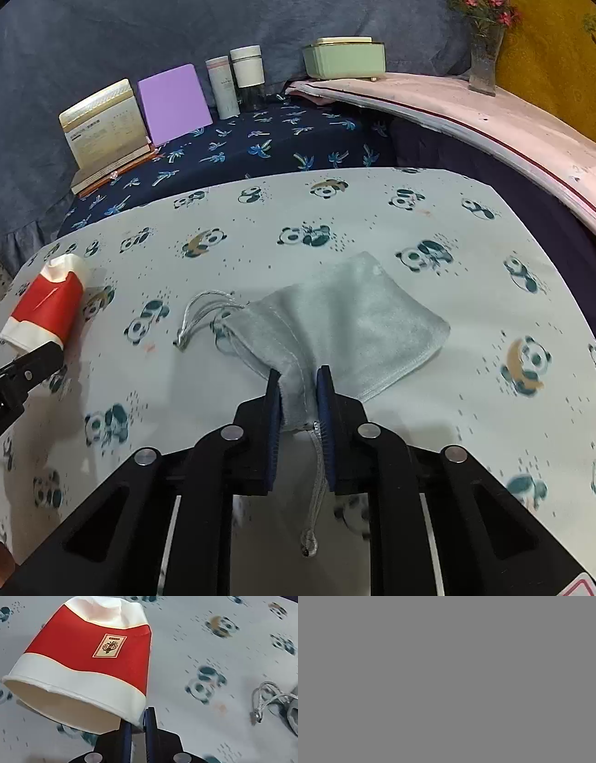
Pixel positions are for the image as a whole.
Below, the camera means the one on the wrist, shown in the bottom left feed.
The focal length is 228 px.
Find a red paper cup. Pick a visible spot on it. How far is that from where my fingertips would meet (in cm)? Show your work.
Where the fingertips would meet: at (137, 714), depth ≈ 13.1 cm
Red paper cup: at (87, 661), depth ≈ 11.5 cm
Ahead = object depth - fingertip depth = 11.5 - 13.1 = -1.6 cm
Right of the fingertips ≈ -2.6 cm
Down from the fingertips ≈ -3.2 cm
Distance = sqrt(ahead^2 + right^2 + down^2) = sqrt((-1.6)^2 + (-2.6)^2 + (-3.2)^2) = 4.4 cm
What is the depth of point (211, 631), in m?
0.212
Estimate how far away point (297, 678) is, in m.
0.186
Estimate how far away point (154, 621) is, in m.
0.210
